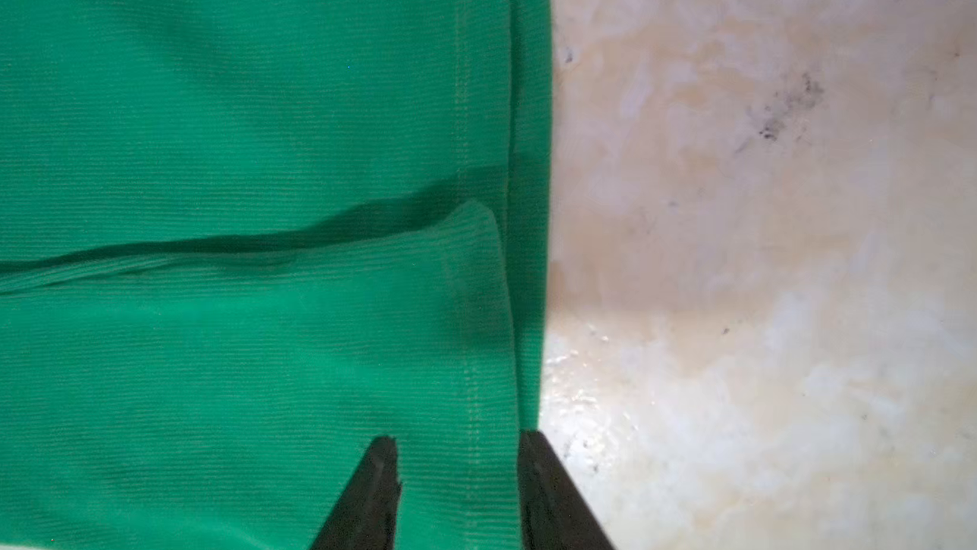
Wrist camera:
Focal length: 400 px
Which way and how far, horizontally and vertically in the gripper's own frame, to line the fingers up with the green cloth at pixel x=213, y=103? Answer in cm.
7.4 cm left, 6.7 cm up
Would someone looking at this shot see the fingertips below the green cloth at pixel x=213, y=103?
yes
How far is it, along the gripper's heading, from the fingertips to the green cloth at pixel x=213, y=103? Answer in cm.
approximately 6.8 cm
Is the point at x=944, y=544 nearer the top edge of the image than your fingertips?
no
